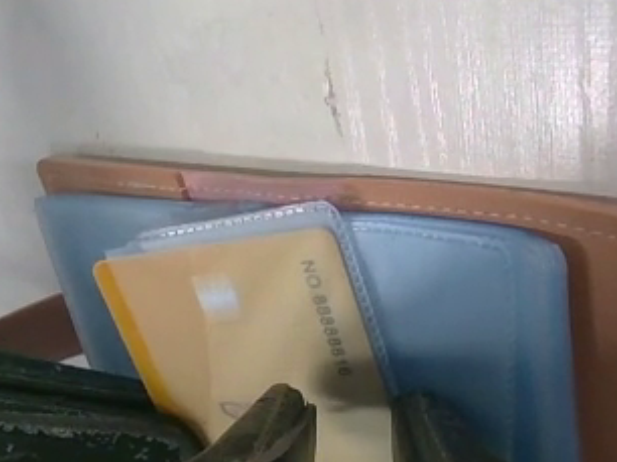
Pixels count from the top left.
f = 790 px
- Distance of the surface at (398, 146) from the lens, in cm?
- About 13.4 centimetres
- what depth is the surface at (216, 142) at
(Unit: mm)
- About 165 millimetres
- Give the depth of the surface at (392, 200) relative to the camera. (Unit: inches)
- About 5.3 inches
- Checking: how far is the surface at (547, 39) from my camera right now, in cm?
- About 10.9 centimetres
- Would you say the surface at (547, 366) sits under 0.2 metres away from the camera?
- Yes
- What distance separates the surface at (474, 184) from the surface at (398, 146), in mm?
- About 15 millimetres
